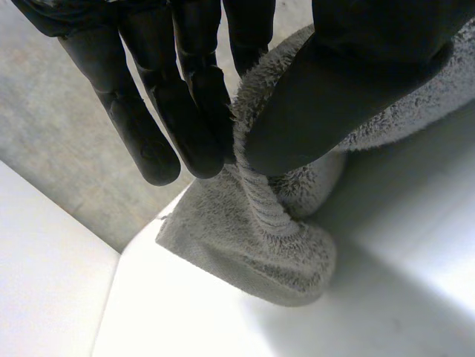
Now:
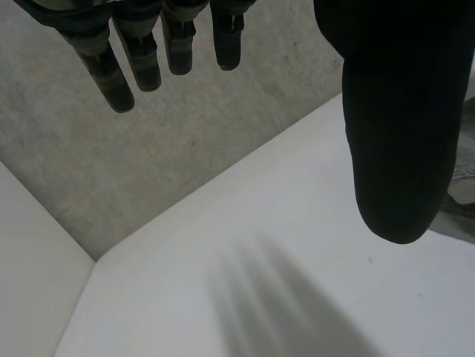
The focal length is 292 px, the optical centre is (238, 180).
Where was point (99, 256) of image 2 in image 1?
[123, 248]
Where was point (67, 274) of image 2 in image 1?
[93, 268]
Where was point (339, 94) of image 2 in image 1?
hidden
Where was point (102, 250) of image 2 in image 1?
[124, 241]
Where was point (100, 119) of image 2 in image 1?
[98, 103]
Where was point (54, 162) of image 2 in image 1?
[59, 156]
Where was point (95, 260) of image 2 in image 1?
[120, 252]
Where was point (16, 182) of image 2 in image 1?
[25, 183]
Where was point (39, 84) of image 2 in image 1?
[28, 75]
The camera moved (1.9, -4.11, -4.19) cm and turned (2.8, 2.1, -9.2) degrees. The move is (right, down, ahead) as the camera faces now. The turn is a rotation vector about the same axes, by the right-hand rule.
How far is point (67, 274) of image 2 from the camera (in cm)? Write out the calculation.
In image 1: (93, 268)
Lens distortion: small
Without the rotation = (93, 268) rotated by (-2.8, -2.1, 9.2) degrees = (63, 259)
Shift in y = 259 - 274 = -15 px
Pixels from centre = 259 - 180 = 79 px
Depth = (focal length * move down - pixels from centre * move ahead) / shift = (292 * (-4.11) - 79 * (-4.19)) / (-15) = (-1200.12 - (-331.01)) / (-15) = -869.11 / (-15) = 57.9 cm
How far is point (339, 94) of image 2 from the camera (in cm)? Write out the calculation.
In image 1: hidden, so can't triangulate
Estimated depth ≈ 76.1 cm
